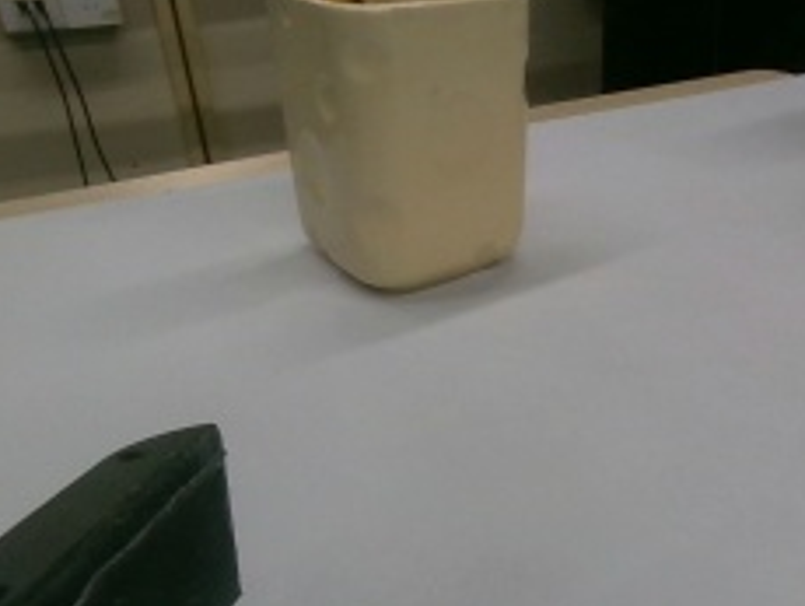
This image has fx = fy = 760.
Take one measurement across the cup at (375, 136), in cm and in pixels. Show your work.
Actual span ≈ 9.4 cm
Opposite edges: (288, 136), (523, 136)
Span in pixels = 523 − 288 = 235 px
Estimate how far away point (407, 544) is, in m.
0.202
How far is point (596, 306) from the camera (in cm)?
31.0
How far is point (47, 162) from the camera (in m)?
1.266
